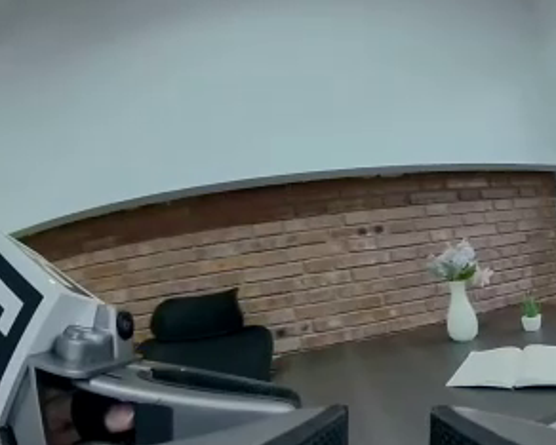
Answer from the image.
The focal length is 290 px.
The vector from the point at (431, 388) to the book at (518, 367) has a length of 21.1 cm.
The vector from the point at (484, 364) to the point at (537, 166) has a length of 112.0 cm.
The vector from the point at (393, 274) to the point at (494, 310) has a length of 51.4 cm.
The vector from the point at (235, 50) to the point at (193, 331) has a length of 110.9 cm.
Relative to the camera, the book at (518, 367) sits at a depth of 42.2 cm.
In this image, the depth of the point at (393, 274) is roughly 110.8 cm.
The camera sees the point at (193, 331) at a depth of 94.8 cm.
